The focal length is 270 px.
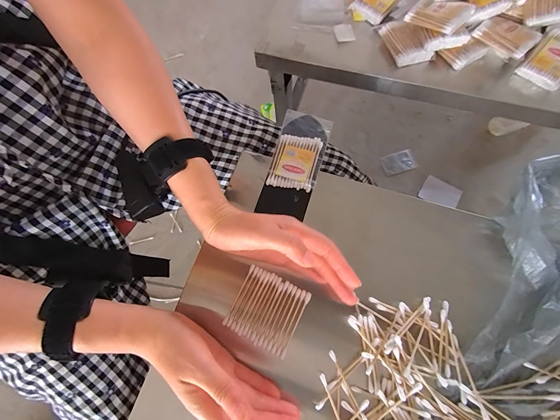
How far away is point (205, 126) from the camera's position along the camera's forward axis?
358mm

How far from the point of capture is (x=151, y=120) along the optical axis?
0.257m

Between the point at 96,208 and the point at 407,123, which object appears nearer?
the point at 96,208

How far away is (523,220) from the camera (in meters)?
0.280

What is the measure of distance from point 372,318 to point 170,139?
268 mm

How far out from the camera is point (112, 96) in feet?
0.858

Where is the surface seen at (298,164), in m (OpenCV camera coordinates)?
(0.023, -0.057, 0.345)

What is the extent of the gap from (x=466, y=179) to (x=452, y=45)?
0.580 m

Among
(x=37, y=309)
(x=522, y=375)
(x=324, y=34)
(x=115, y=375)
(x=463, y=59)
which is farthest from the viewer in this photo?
(x=324, y=34)

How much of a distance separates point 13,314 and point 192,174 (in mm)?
176

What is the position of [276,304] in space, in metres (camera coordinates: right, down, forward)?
(-0.004, 0.102, 0.296)

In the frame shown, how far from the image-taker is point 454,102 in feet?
1.342

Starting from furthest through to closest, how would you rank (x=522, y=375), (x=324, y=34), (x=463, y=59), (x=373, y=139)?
1. (x=373, y=139)
2. (x=324, y=34)
3. (x=463, y=59)
4. (x=522, y=375)

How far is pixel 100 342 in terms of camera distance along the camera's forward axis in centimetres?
22.7

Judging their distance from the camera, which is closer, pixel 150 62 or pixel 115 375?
pixel 150 62

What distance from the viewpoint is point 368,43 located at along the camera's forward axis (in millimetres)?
437

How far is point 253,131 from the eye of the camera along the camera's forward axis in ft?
1.224

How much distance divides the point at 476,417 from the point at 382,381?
0.274 feet

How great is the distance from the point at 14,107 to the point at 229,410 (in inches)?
12.58

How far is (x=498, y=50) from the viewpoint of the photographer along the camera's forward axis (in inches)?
15.29

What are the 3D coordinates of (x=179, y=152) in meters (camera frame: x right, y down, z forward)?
(-0.095, -0.054, 0.259)

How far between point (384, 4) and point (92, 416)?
0.698 metres

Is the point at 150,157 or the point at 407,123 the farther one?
the point at 407,123
